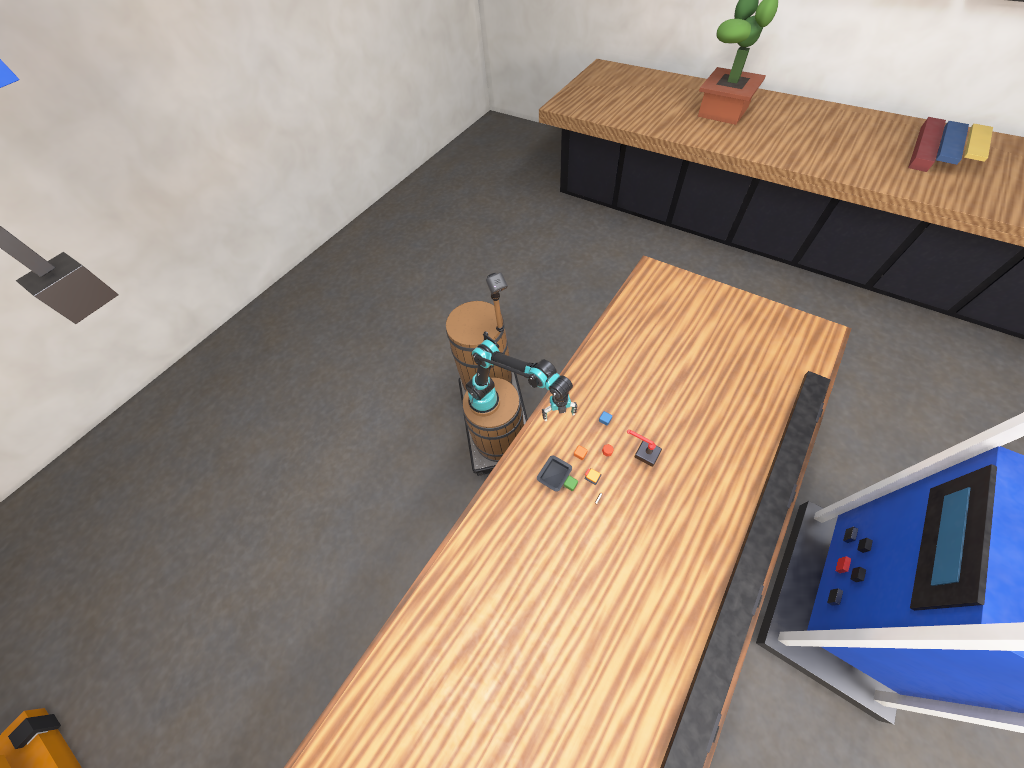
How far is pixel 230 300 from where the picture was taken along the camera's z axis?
4.106 m

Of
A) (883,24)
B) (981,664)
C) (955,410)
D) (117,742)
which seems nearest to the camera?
(981,664)

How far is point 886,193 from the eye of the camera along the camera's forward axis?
2981mm

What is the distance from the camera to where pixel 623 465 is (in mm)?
2245

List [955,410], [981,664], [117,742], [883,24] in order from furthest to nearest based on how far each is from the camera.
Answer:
[883,24] → [955,410] → [117,742] → [981,664]

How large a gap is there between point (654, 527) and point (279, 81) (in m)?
4.625

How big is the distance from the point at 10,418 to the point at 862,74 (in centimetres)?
753.8

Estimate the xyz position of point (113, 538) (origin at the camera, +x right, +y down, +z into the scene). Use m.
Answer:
(-2.958, 1.147, 3.063)

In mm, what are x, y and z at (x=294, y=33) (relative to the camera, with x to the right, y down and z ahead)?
(-1875, -3021, 3557)

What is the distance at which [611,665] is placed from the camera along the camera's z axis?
1.780m

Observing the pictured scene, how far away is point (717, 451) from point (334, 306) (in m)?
3.666

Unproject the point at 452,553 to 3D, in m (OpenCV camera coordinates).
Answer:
(-0.299, 0.850, 2.071)

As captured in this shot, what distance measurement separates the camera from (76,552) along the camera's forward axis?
9.936ft

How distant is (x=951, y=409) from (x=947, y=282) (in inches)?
42.32

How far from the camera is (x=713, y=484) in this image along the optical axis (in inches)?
84.85

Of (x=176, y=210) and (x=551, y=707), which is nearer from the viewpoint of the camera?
(x=551, y=707)

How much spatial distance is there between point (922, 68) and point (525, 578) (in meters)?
5.105

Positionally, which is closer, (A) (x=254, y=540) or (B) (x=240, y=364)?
(A) (x=254, y=540)

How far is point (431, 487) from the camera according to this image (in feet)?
10.135

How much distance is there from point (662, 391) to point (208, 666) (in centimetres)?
329.0

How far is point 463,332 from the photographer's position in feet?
8.325

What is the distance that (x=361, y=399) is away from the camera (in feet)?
11.642
